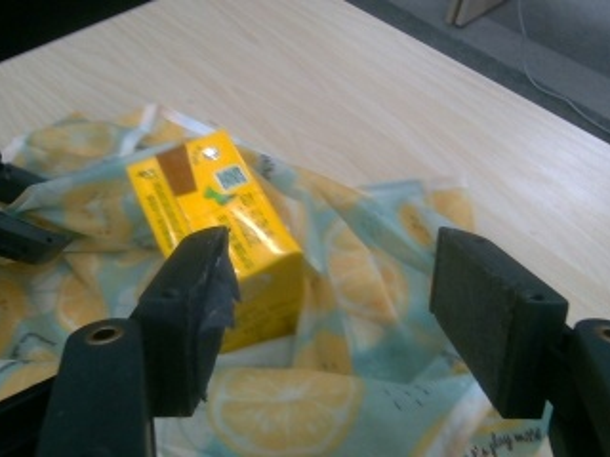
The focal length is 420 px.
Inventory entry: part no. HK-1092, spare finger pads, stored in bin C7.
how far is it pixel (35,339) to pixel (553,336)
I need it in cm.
23.1 centimeters
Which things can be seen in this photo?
A small yellow box, a fruit-print cloth, a pale wooden table, dark gripper jaws and a thin cable on the floor are in view.
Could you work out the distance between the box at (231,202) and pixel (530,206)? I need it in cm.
21.6 centimeters
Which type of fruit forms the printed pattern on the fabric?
Citrus
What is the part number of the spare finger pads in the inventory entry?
The part number is HK-1092.
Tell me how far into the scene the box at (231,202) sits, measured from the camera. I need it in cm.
16.4 centimeters
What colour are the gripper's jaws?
The gripper's jaws are black.
